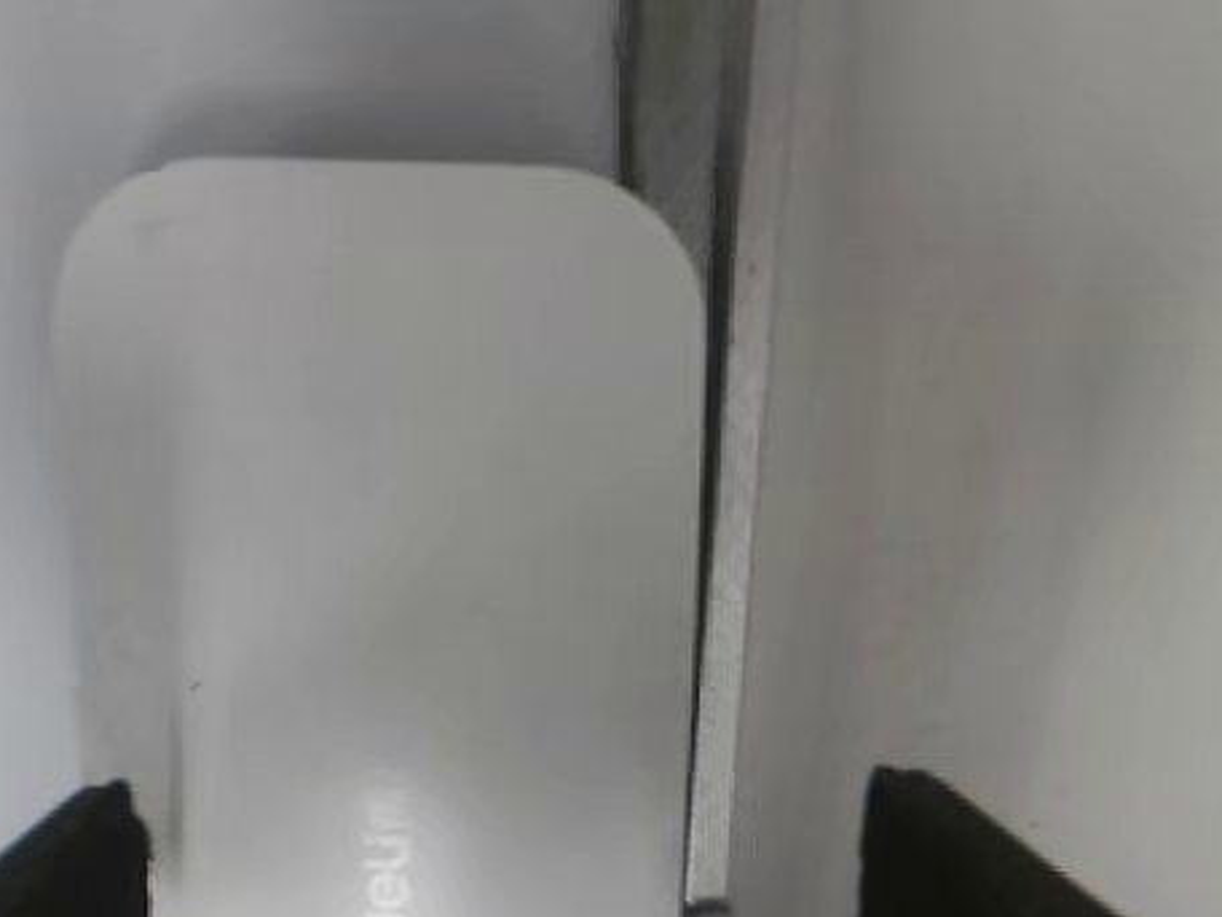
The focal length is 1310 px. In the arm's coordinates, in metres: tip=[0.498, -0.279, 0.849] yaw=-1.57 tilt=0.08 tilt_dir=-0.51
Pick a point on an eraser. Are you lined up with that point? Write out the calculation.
Eraser: pixel (400, 647)
Spot straight below the gripper: (486, 769)
Offset right in the image ≈ -0.009 m
Offset up in the image ≈ 0.014 m
Image right, in the arm's axes = (cos(yaw), sin(yaw)) = (cos(-1.57), sin(-1.57)) = (0.001, -1.000)
Image up, in the arm's axes = (-sin(yaw), cos(yaw)) = (1.000, 0.001)
Move = offset right × image right + offset up × image up = -0.009 × (0.001, -1.000) + 0.014 × (1.000, 0.001) = (0.014, 0.009) m
Goal = tip + move = (0.498, -0.279) + (0.014, 0.009) = (0.512, -0.270) m
Length of the move = √(0.014² + 0.009²) = 0.017 m
Lined up (within 0.02 m)? 0.017 < 0.02, so yes
